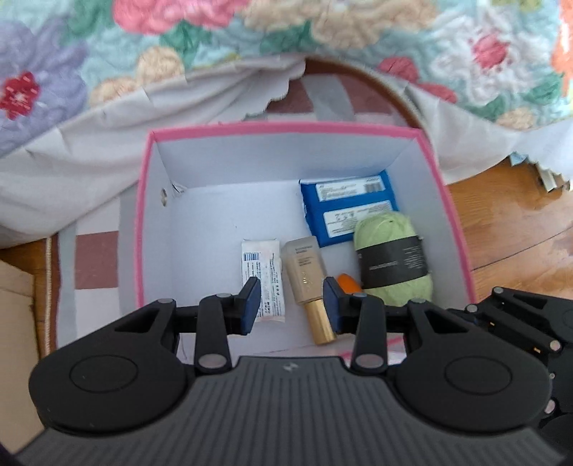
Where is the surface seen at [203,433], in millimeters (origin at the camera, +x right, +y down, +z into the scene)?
(-17, 41, 38)

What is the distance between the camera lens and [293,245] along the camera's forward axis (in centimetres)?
27.5

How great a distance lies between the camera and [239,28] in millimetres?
195

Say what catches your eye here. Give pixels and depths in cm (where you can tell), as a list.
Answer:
- pink-rimmed white box (141,229): 18.4 cm
- green yarn ball (394,258): 24.8 cm
- wooden floor (519,222): 42.7 cm
- checked rug (93,258): 25.7 cm
- white packet (261,272)
- gold cap (320,324): 25.7 cm

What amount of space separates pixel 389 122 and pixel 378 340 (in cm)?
31.4

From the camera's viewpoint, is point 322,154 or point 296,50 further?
point 322,154

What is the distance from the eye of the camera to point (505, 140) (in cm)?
27.7

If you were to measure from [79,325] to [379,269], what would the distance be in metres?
0.347

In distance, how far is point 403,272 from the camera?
244mm

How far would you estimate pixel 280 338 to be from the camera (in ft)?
0.877

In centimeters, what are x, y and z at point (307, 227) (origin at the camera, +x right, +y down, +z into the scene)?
(2.1, 0.6, 31.8)

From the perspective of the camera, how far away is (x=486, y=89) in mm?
211

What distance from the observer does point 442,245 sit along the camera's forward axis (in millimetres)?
252

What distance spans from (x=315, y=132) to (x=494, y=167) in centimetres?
49.6

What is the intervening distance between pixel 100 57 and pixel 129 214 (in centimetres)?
18.9

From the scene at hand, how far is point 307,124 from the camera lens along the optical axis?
24.3cm

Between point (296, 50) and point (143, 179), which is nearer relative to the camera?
point (143, 179)

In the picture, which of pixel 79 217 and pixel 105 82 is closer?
pixel 105 82
